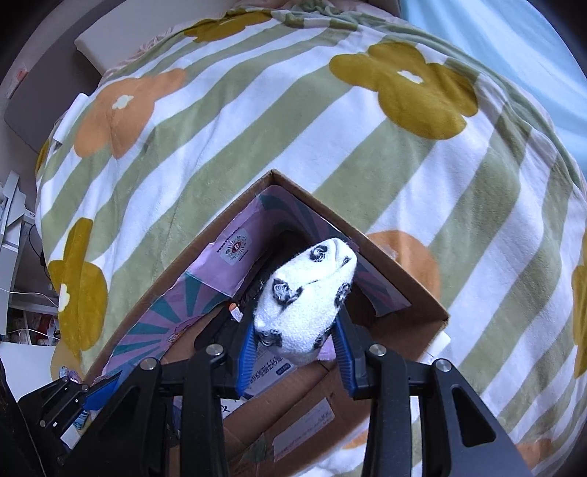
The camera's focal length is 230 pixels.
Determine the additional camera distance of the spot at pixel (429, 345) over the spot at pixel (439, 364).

54 mm

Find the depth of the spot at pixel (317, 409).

149 mm

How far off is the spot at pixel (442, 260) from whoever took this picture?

213 mm

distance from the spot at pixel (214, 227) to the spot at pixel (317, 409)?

164 mm

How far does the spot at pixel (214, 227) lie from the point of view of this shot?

151 mm

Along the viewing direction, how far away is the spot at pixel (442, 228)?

217 mm

